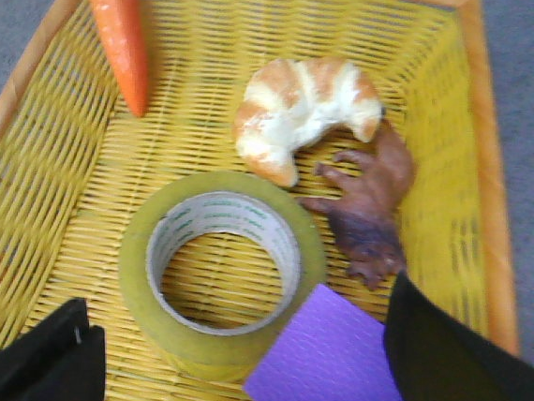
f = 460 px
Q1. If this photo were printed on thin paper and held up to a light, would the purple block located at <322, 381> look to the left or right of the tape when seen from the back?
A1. Left.

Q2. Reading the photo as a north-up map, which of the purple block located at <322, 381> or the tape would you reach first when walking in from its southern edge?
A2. The purple block.

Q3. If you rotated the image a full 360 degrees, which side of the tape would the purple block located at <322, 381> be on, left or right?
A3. Right.

